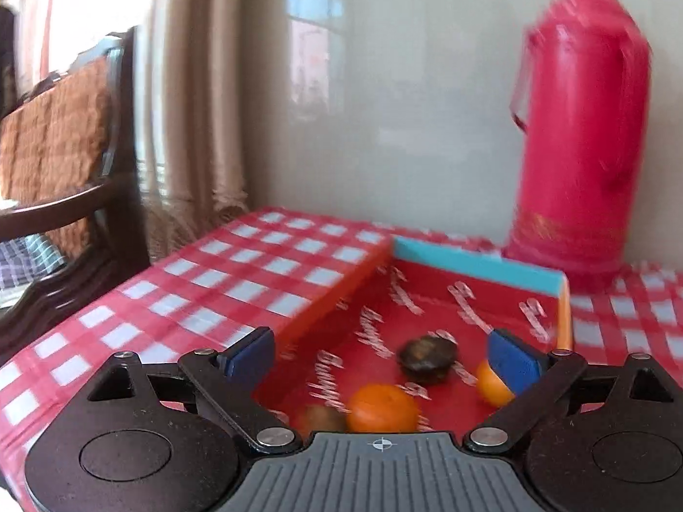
In this image, the depth of the red box is roughly 324 millimetres.
The real-world width of the dark fruit at column 426, row 357 is close to 38 millimetres.
The range from the camera to the dark fruit at column 426, row 357 is 242 millimetres.
